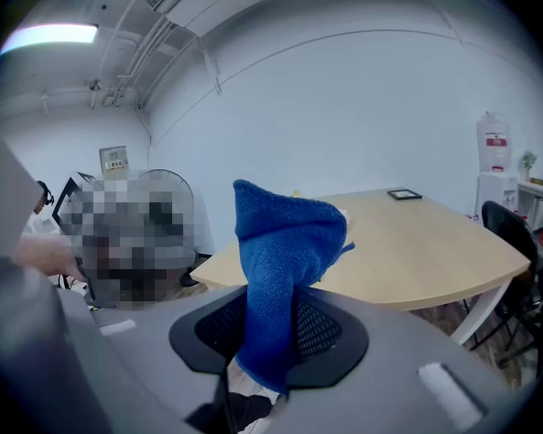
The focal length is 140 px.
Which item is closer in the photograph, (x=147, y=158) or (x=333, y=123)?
(x=333, y=123)

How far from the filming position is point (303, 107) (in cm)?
93.6

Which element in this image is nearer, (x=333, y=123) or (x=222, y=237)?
(x=333, y=123)

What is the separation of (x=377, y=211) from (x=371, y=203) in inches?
6.04

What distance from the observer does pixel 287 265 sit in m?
0.089

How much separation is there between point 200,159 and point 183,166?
410mm

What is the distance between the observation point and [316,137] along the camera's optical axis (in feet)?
3.230

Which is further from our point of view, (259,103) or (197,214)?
(197,214)

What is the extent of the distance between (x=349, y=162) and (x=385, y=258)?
923 millimetres

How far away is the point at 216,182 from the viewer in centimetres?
153.1

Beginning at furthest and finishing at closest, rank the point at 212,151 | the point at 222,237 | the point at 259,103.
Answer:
the point at 222,237 > the point at 212,151 > the point at 259,103

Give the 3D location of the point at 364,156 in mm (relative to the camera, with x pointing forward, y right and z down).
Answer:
(883, 704, -462)

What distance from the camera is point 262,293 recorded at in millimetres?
81

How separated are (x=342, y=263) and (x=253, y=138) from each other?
1273 mm

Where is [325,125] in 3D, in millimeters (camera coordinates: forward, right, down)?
(925, 419, -709)

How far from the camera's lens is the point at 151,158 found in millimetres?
2059

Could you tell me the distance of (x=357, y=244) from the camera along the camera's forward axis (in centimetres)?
35.1

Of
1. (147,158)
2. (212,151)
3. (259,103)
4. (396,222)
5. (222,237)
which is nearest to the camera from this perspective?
(396,222)

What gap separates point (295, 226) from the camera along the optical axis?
0.316 ft

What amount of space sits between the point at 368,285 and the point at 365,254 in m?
0.107

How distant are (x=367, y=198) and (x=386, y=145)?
0.486 m

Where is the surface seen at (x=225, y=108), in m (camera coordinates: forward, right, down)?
(1.187, -0.473, -1.130)

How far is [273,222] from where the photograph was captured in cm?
9.5
